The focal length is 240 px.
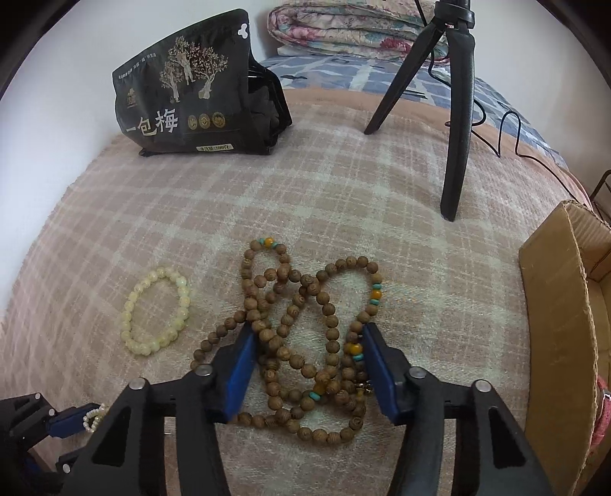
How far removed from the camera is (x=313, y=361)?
0.357ft

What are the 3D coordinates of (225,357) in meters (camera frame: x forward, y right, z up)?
(0.083, -0.032, -0.036)

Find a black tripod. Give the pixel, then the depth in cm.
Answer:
(456, 114), 11.8 cm

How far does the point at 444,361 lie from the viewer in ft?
0.331

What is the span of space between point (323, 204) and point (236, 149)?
11.6cm

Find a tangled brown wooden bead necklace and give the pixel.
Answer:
(301, 328)

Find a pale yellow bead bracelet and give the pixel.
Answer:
(156, 311)

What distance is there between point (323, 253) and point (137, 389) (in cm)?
12.0

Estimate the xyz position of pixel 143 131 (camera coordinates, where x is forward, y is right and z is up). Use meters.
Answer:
(0.207, -0.206, 0.168)

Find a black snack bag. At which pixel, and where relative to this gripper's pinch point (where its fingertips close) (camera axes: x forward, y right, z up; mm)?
(191, 103), offset (42, -116, 197)

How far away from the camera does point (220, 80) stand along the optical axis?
0.482 feet

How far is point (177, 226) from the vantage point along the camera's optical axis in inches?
6.45

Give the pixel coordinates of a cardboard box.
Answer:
(565, 324)

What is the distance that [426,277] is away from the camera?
12.8 cm

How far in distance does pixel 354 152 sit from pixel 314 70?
44.0cm

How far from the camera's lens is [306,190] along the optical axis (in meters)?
0.171

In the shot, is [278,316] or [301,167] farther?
[301,167]

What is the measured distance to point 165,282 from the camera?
0.455 feet

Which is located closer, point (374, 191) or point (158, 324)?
point (158, 324)

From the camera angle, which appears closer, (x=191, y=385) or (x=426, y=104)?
(x=191, y=385)

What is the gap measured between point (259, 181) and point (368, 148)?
109 millimetres

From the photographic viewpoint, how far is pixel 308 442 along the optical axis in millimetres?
87
